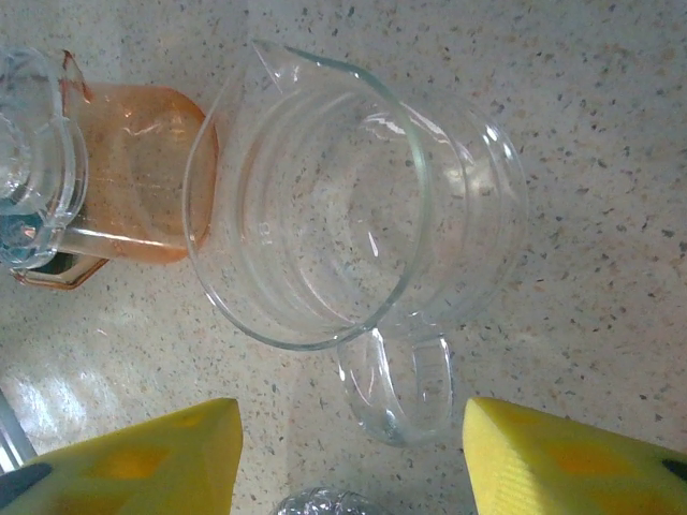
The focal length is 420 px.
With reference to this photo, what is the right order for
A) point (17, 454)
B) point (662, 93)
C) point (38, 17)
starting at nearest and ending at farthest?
point (662, 93) → point (38, 17) → point (17, 454)

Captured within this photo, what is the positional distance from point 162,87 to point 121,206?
0.084 metres

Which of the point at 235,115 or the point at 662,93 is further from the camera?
the point at 235,115

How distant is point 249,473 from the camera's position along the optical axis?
25.4cm

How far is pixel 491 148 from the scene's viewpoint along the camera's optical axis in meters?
0.176

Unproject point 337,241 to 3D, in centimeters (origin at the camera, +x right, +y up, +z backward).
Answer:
(-0.4, 1.0, -21.3)

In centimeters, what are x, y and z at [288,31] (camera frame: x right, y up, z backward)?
(-3.0, 12.0, -21.7)

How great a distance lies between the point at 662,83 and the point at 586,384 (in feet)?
0.378

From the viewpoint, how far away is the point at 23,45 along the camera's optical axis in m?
0.330

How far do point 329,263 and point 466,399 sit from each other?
92mm

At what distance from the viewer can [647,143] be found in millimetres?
151

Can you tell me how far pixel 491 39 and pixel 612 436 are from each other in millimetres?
160

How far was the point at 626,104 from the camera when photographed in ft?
0.502

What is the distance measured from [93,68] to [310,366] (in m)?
0.259

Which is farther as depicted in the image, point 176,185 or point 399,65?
point 176,185

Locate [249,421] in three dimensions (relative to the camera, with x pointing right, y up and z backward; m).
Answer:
(-0.057, -0.095, -0.250)

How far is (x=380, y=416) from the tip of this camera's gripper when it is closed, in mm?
125

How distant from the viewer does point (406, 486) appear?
0.206 m

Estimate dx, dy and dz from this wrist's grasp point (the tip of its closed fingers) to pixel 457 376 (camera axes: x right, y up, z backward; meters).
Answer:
(0.050, -0.017, -0.097)

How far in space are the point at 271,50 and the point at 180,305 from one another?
0.162 meters

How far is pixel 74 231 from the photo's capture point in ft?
0.613

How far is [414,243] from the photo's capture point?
19.4cm

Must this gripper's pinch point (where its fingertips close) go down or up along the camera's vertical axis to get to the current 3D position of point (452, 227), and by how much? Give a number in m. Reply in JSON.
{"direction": "up", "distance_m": 0.050}

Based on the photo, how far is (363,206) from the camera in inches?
8.08

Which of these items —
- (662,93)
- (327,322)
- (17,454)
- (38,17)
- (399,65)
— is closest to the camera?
(662,93)

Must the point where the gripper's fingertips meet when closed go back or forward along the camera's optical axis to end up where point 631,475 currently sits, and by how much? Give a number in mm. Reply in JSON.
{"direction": "back", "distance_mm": 34}
